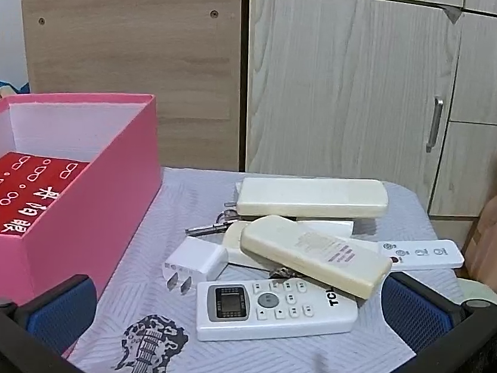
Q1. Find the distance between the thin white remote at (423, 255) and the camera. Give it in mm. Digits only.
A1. 387

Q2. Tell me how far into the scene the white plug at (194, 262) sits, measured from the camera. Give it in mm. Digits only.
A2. 356

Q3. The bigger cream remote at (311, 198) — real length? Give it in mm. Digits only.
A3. 139

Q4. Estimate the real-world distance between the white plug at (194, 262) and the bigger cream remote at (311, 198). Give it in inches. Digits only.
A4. 4.9

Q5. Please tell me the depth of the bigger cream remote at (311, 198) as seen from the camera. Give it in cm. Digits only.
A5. 40.4

